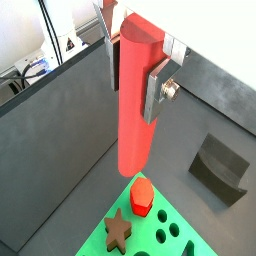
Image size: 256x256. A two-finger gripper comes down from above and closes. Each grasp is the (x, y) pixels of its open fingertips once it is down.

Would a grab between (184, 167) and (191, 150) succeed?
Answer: No

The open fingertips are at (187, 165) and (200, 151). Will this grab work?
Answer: No

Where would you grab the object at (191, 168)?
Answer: [[198, 180], [211, 164]]

